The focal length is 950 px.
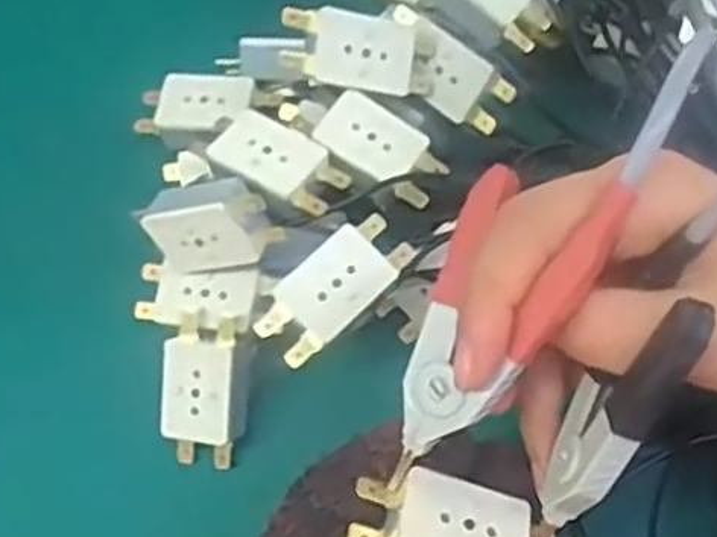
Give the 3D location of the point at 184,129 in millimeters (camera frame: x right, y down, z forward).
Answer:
(-69, -56, 417)

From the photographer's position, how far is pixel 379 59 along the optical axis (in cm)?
37.6

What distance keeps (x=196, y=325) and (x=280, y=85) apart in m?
0.115

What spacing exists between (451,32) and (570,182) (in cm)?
17.4

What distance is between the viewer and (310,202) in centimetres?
36.1

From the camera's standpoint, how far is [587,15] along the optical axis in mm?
419

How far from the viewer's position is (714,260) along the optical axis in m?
0.240

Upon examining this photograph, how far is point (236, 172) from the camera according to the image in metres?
0.364

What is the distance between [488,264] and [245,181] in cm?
14.9

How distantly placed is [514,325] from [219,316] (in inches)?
6.45

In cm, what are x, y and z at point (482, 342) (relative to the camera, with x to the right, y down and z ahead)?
(3.2, 1.9, 23.5)

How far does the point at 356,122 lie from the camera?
1.223 feet

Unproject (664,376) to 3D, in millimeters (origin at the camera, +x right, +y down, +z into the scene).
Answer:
(76, 27, 224)

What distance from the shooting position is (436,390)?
0.814ft

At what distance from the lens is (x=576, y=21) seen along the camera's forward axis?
42.2 cm

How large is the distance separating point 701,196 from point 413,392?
9.0 cm

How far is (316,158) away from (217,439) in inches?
4.42

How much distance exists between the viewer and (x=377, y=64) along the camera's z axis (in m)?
0.376
